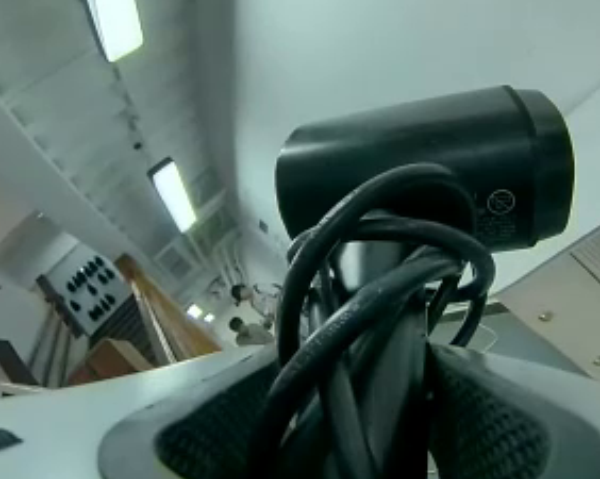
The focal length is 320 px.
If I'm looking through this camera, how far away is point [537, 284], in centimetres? about 55.0 cm
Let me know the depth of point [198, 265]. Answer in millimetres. about 4815 mm
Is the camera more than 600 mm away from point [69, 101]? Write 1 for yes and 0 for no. 1
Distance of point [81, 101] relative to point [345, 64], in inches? about 59.0 in
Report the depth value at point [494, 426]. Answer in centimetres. about 7.1 cm
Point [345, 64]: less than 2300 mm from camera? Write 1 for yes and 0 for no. 1
